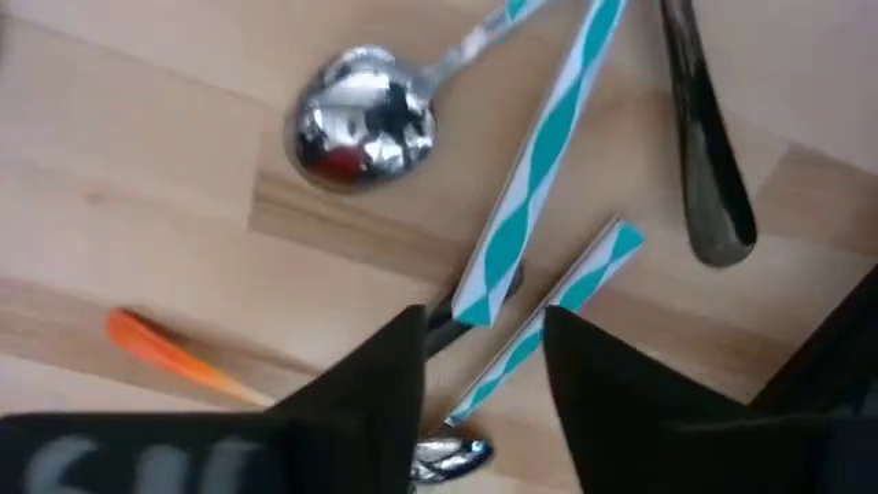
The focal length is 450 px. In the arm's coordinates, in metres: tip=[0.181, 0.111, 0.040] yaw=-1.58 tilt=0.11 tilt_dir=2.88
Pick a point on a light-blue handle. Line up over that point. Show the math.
Light-blue handle: at (483, 287)
Spot straight below the gripper: (480, 253)
Gap right in the image ≈ 0.001 m
Gap up in the image ≈ -0.013 m
Image right, in the arm's axes = (cos(yaw), sin(yaw)) = (cos(-1.58), sin(-1.58)) = (-0.009, -1.000)
Image up, in the arm's axes = (-sin(yaw), cos(yaw)) = (1.000, -0.009)
Move = gap right × image right + gap up × image up = 0.001 × (-0.009, -1.000) + (-0.013) × (1.000, -0.009) = (-0.013, -0.001) m
New position = tip + move = (0.181, 0.111) + (-0.013, -0.001) = (0.168, 0.110) m
Distance to move = √((-0.013)² + (-0.001)²) = 0.013 m
Lined up to begin with (within 0.02 m)? 0.013 < 0.02, so yes
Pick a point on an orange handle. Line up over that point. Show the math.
Orange handle: at (135, 336)
Spot straight below the gripper: (480, 253)
Gap right in the image ≈ -0.127 m
Gap up in the image ≈ -0.037 m
Image right, in the arm's axes = (cos(yaw), sin(yaw)) = (cos(-1.58), sin(-1.58)) = (-0.009, -1.000)
Image up, in the arm's axes = (-sin(yaw), cos(yaw)) = (1.000, -0.009)
Move = gap right × image right + gap up × image up = -0.127 × (-0.009, -1.000) + (-0.037) × (1.000, -0.009) = (-0.036, 0.127) m
New position = tip + move = (0.181, 0.111) + (-0.036, 0.127) = (0.145, 0.238) m
Distance to move = √((-0.036)² + 0.127²) = 0.132 m
Lined up to begin with (within 0.02 m)? 0.132 ≥ 0.02, so no
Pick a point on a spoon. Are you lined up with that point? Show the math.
Spoon: at (361, 121)
Spot straight below the gripper: (480, 253)
Gap right in the image ≈ -0.035 m
Gap up in the image ≈ 0.041 m
Image right, in the arm's axes = (cos(yaw), sin(yaw)) = (cos(-1.58), sin(-1.58)) = (-0.009, -1.000)
Image up, in the arm's axes = (-sin(yaw), cos(yaw)) = (1.000, -0.009)
Move = gap right × image right + gap up × image up = -0.035 × (-0.009, -1.000) + 0.041 × (1.000, -0.009) = (0.041, 0.035) m
New position = tip + move = (0.181, 0.111) + (0.041, 0.035) = (0.222, 0.146) m
Distance to move = √(0.041² + 0.035²) = 0.054 m
Lined up (within 0.02 m)? 0.054 ≥ 0.02, so no
